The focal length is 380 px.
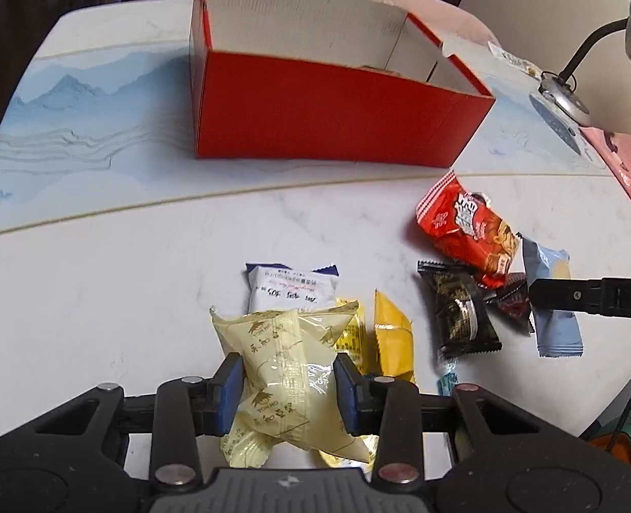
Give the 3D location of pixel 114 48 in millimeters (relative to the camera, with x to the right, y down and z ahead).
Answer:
(-248, -269, 384)

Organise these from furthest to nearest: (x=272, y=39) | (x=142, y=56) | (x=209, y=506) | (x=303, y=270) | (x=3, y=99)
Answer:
1. (x=3, y=99)
2. (x=272, y=39)
3. (x=142, y=56)
4. (x=303, y=270)
5. (x=209, y=506)

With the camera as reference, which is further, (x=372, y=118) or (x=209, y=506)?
(x=372, y=118)

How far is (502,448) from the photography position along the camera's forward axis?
63mm

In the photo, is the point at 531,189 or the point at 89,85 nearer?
the point at 89,85

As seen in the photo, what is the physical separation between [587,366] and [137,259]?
433mm

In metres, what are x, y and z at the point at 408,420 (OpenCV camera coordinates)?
(0.022, 0.037, 0.080)

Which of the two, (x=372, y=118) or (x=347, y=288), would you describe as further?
(x=372, y=118)

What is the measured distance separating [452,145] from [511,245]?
123 mm

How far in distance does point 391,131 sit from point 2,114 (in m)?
1.743

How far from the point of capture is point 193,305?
9.39 inches

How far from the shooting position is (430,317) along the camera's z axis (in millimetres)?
289

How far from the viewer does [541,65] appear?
973mm

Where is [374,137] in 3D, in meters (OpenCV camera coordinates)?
(0.055, -0.110, 0.339)

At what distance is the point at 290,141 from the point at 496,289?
22.1 cm

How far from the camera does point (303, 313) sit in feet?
0.505

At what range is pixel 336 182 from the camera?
34.1 cm

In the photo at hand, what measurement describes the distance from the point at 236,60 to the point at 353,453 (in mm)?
246

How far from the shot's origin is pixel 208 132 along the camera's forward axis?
288 millimetres

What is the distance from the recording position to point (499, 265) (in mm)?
307

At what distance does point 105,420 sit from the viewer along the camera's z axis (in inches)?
2.81

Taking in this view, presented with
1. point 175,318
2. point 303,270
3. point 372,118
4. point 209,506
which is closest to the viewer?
point 209,506

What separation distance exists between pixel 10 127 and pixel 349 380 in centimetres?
38.6
